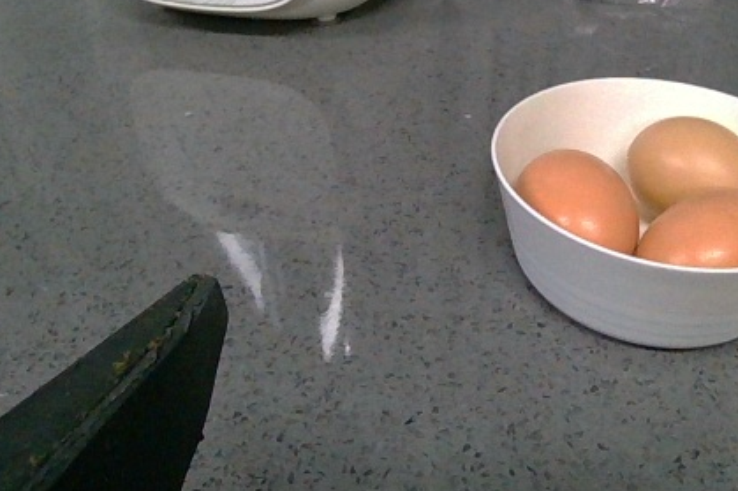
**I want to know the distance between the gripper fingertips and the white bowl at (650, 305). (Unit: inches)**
4.8

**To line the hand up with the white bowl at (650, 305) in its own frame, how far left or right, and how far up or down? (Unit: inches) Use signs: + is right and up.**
(2.1, -3.0)

